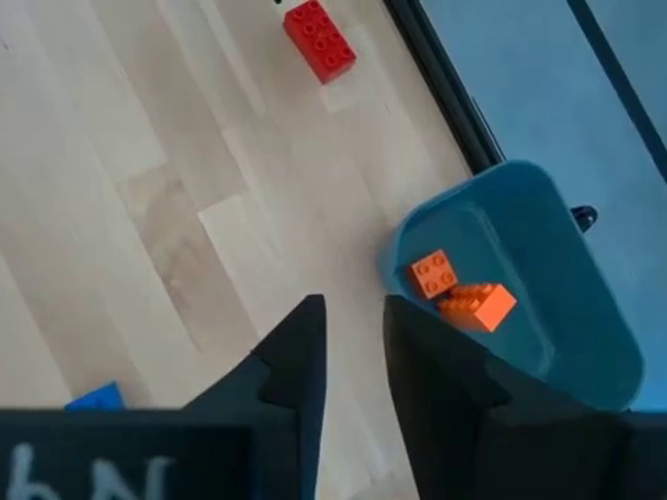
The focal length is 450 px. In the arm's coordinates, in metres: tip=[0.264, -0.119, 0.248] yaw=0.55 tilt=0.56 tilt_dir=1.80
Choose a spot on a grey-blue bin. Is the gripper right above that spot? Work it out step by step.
Grey-blue bin: at (563, 300)
Going straight down, the gripper lands at: (250, 328)
Error right in the image ≈ 0.262 m
Error up in the image ≈ 0.025 m
Image right, in the arm's axes = (cos(yaw), sin(yaw)) = (cos(0.55), sin(0.55)) = (0.853, 0.523)
Image up, in the arm's axes = (-sin(yaw), cos(yaw)) = (-0.523, 0.853)
Move = error right × image right + error up × image up = 0.262 × (0.853, 0.523) + 0.025 × (-0.523, 0.853) = (0.210, 0.158) m
New position = tip + move = (0.264, -0.119) + (0.210, 0.158) = (0.474, 0.039) m
Distance to move = √(0.210² + 0.158²) = 0.263 m
Lined up (within 0.02 m)? 0.263 ≥ 0.02, so no
